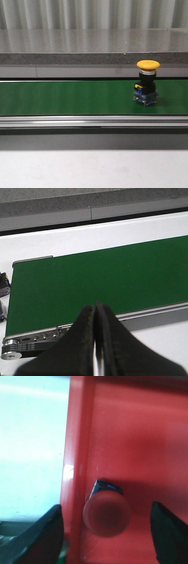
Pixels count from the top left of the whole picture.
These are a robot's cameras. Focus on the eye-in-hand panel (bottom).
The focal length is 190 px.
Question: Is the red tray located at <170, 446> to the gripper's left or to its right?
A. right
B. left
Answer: A

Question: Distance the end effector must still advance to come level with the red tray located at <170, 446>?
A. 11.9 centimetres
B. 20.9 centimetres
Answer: A

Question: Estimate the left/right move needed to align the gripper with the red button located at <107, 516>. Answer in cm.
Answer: 0.3 centimetres left

